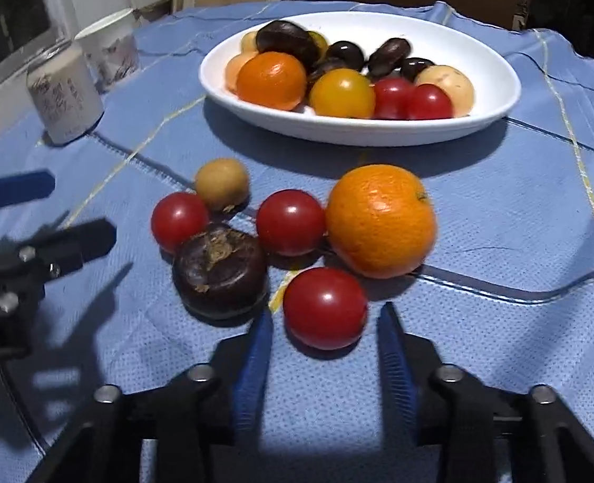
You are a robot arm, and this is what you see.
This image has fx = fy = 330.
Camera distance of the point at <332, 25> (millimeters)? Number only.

299

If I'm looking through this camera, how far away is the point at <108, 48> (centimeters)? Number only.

26.4

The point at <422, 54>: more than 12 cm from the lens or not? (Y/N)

Y

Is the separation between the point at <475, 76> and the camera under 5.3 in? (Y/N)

N

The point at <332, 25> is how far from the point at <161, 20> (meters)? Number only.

0.437

